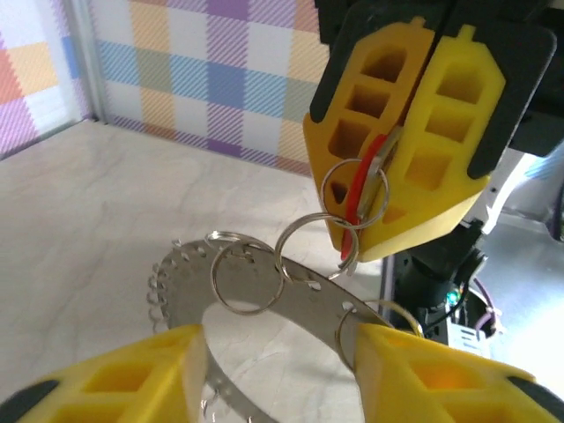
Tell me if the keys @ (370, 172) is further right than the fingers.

yes

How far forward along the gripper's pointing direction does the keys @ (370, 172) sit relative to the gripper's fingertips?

0.015 m along the approach axis.

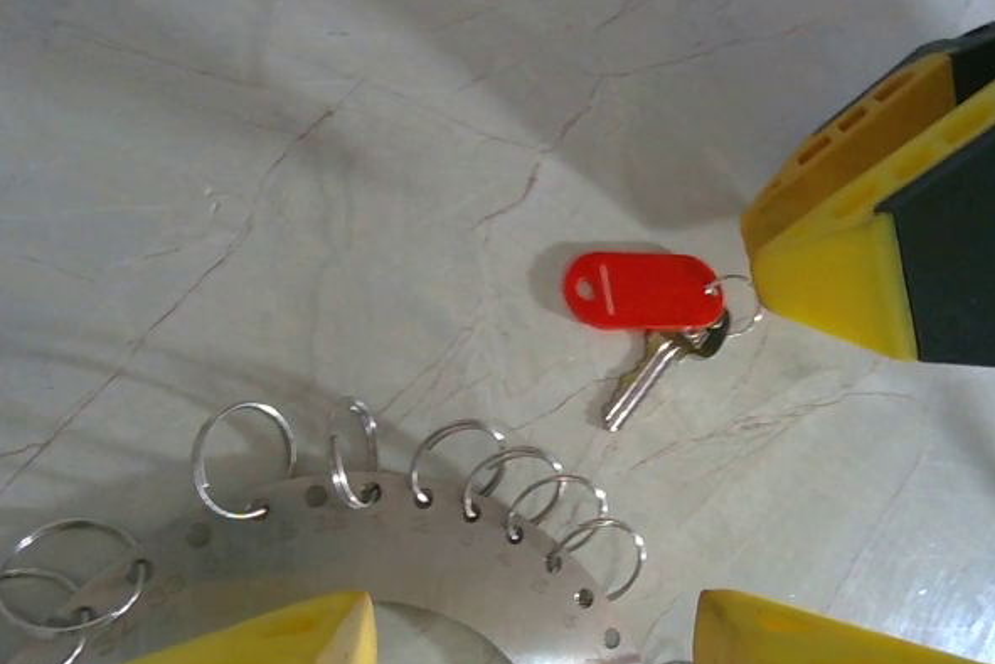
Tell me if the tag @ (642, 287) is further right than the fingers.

yes

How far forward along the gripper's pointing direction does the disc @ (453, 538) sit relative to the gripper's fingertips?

0.050 m along the approach axis.

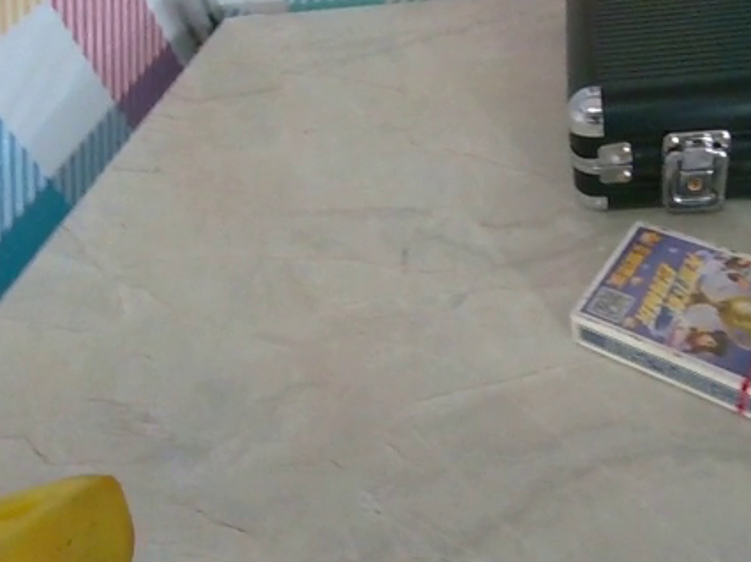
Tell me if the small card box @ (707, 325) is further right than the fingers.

yes

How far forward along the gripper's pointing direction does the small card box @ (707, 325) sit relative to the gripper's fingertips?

0.151 m along the approach axis.

